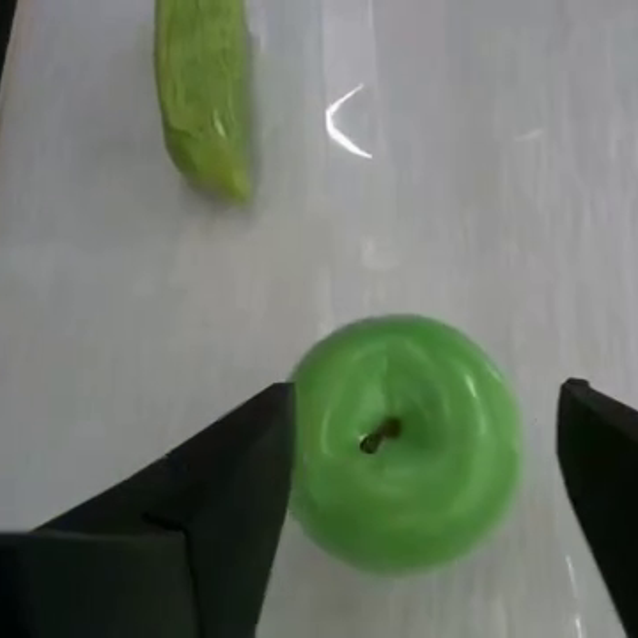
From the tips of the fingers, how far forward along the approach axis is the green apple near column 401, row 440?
47 millimeters

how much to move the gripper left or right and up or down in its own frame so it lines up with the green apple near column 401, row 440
6 millimeters left, 35 millimeters down

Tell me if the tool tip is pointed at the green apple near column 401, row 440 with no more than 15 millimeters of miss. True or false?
false

